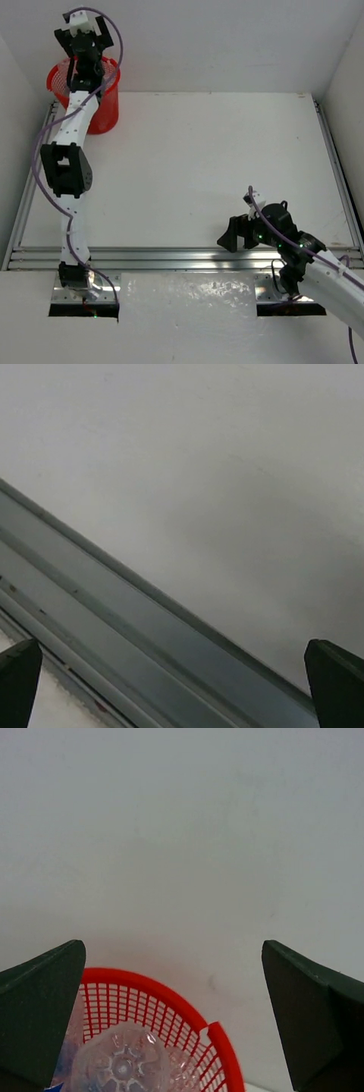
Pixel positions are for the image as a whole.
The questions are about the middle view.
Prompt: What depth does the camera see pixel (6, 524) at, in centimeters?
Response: 27.6 cm, roughly.

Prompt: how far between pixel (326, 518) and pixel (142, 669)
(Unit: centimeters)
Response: The distance is about 11.6 cm.

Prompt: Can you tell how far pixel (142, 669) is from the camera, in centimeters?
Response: Approximately 22.5 cm.

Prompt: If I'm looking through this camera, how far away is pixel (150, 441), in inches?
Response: Looks like 8.9 in.

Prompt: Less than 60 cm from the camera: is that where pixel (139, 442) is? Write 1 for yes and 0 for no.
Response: 1

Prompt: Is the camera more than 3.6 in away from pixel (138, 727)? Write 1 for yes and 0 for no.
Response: 1

